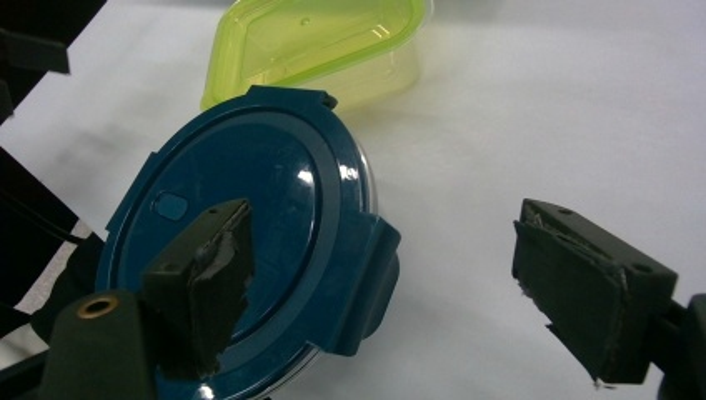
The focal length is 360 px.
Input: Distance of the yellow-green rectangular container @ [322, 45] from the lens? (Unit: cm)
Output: 22.0 centimetres
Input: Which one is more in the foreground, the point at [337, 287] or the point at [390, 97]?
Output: The point at [337, 287]
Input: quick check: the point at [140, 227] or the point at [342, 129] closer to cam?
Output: The point at [342, 129]
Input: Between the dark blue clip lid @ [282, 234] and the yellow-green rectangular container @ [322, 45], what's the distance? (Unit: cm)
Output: 13.1 centimetres
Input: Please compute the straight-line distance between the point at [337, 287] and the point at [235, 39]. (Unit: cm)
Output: 21.5 centimetres
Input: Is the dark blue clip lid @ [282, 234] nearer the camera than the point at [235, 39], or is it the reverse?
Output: The dark blue clip lid @ [282, 234]
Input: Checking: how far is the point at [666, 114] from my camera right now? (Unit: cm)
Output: 17.2 centimetres
